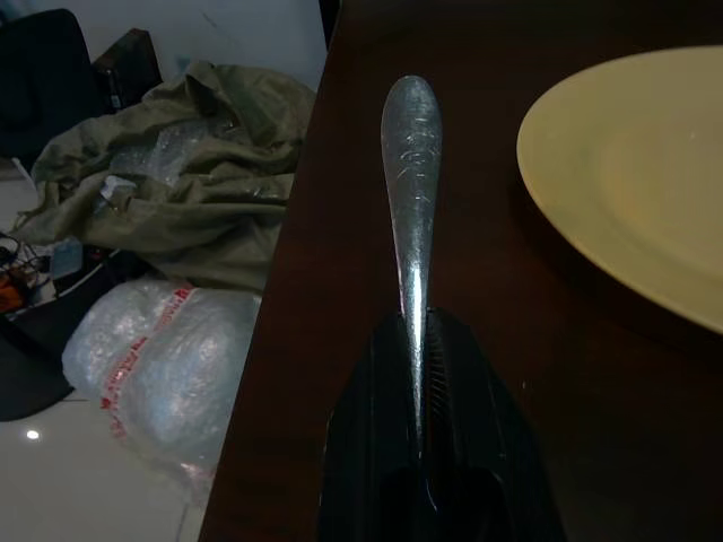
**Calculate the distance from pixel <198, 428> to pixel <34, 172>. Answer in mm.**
about 560 mm

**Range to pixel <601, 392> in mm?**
about 140 mm

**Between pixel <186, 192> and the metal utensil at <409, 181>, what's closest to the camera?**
the metal utensil at <409, 181>

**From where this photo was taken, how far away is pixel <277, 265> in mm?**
about 180 mm

